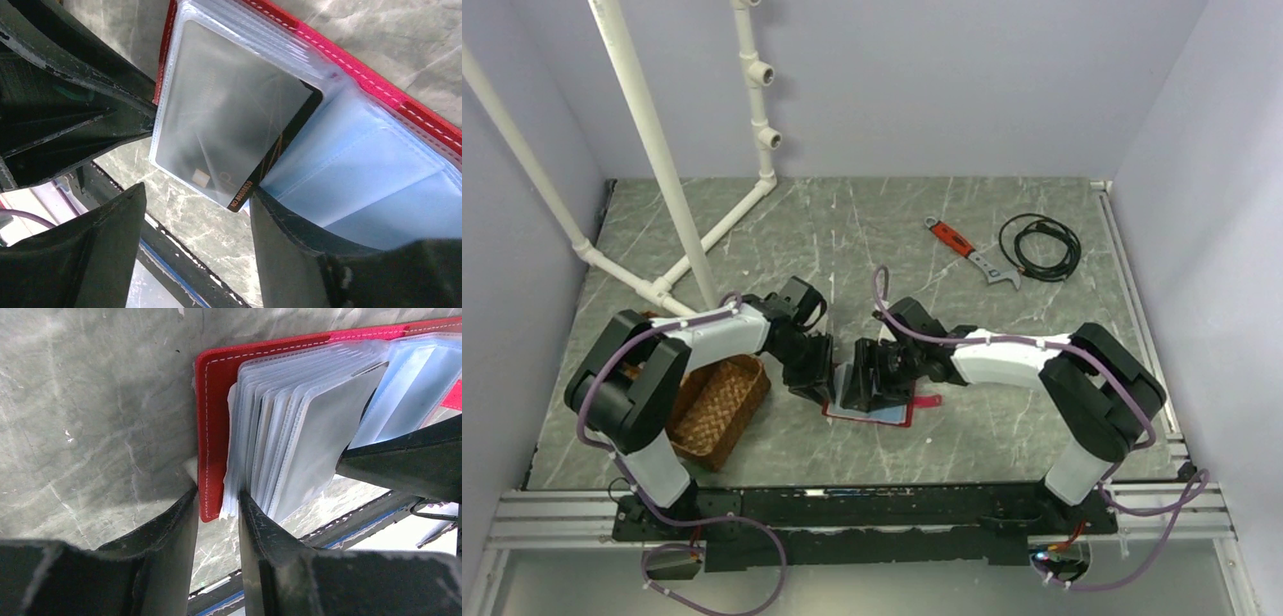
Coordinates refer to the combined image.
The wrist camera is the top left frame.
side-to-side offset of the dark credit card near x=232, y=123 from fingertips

Right: 16 mm.

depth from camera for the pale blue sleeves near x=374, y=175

Approximately 96 mm.

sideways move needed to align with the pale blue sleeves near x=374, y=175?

Right: 64 mm.

